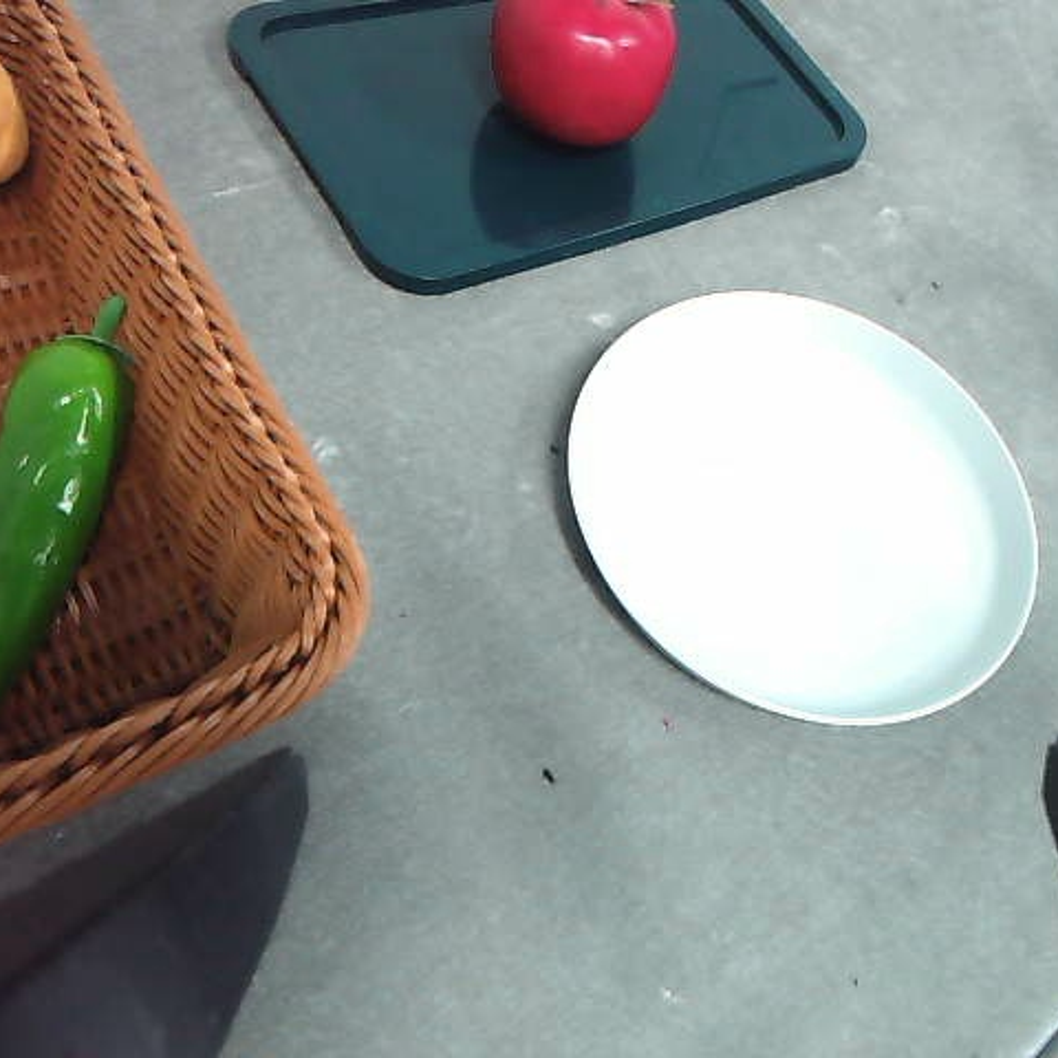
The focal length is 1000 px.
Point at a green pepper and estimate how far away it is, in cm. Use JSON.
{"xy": [34, 497], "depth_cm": 27.4}
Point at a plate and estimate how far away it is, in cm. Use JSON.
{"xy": [803, 505], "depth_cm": 38.9}
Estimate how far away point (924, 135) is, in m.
0.535
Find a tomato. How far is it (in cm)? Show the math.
Pixel: (583, 62)
Opposite edges: (494, 73), (673, 73)
Span in pixels = 673 - 494 = 179 px
Actual span ~ 7.5 cm
Depth = focal length * actual span / span in pixels = 1000 * 7.5 / 179 = 41.9 cm
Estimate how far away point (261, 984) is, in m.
0.268
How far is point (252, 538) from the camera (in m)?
0.282
